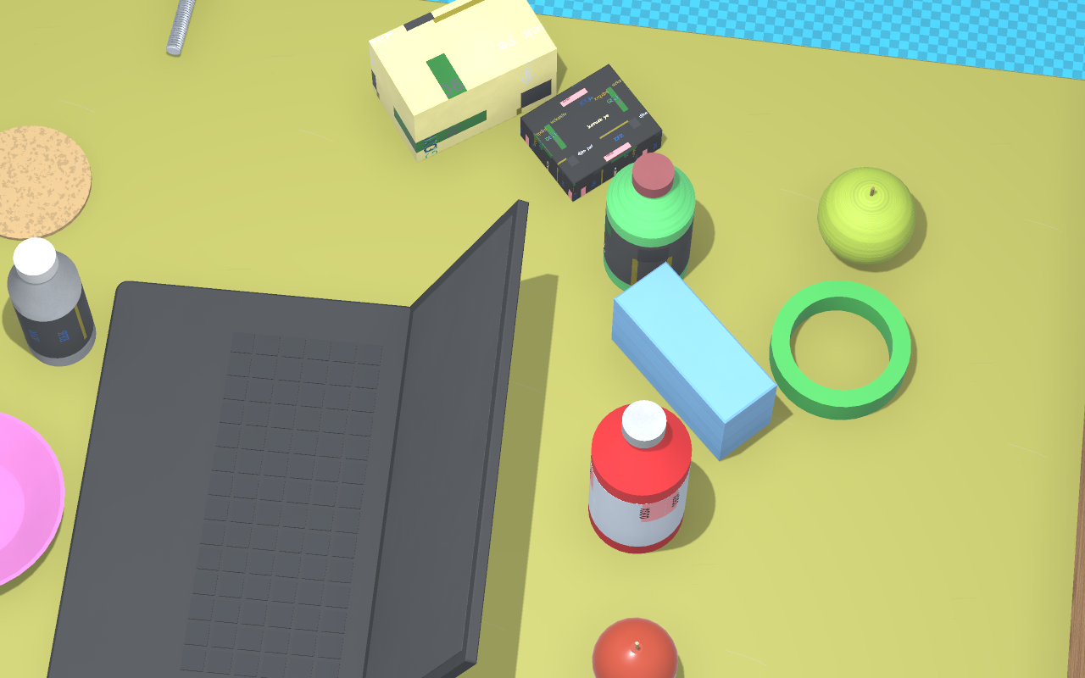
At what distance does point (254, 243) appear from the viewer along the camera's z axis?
2.212 m

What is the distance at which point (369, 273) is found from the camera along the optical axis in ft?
7.225

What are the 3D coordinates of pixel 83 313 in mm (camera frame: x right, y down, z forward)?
(-333, -18, 2126)

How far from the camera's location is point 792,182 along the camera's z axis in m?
2.236

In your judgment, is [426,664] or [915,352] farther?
[915,352]

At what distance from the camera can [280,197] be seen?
2.229 metres

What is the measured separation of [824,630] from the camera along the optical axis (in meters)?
2.085

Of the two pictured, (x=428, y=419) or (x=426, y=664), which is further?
(x=428, y=419)

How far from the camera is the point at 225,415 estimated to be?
213.8cm

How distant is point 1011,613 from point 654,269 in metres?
0.355

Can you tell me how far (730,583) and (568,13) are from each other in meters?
1.184

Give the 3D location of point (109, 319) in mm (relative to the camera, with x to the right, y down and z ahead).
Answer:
(-323, -14, 2185)

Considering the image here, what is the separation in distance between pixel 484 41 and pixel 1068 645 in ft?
2.033

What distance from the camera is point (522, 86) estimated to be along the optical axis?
222.2cm

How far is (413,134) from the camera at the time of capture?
220.7 centimetres

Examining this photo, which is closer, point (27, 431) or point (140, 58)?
point (27, 431)

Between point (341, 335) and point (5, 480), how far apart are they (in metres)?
0.266

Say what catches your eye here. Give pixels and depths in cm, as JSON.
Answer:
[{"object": "bottle", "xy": [648, 219], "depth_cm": 209.9}]
